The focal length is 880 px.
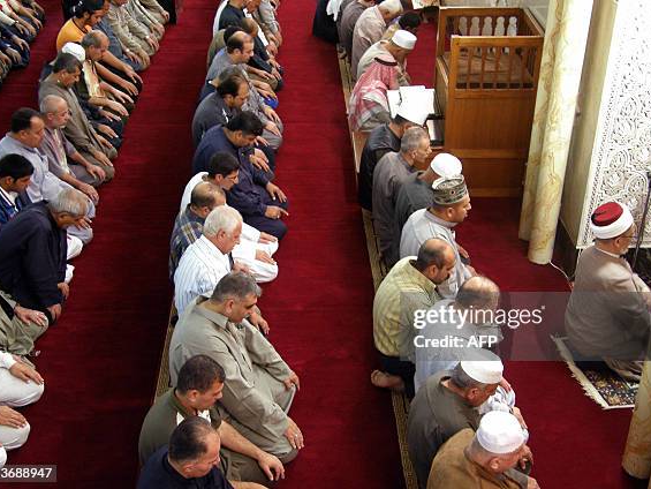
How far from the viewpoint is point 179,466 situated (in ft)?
10.8

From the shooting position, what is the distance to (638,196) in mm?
5519

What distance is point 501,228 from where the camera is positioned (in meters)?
6.14

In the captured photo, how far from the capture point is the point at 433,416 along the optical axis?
371cm

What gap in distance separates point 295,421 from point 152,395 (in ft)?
2.67

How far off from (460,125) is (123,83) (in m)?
3.31

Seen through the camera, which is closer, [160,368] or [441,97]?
[160,368]

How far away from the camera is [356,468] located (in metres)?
4.31

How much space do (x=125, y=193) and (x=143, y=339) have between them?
1.82m

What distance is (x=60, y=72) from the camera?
6.36 metres

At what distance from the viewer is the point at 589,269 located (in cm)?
472

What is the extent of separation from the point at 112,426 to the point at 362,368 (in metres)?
1.38

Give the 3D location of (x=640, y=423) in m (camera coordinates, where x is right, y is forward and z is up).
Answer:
(1.46, 4.08, -0.83)

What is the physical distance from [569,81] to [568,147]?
1.47ft

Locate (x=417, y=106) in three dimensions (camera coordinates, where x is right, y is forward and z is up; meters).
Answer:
(0.63, 6.02, 0.94)

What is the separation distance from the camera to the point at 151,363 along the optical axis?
5020 millimetres

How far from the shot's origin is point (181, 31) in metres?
9.70

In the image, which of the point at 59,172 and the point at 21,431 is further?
the point at 59,172

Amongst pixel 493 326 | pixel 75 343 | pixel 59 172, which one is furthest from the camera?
pixel 59 172

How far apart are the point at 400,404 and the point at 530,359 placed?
0.86 metres

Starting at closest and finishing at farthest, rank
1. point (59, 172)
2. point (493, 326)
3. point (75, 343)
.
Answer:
point (493, 326)
point (75, 343)
point (59, 172)

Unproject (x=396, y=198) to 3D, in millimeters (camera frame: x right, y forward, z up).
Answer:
(444, 5479, 283)

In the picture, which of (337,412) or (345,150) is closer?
(337,412)
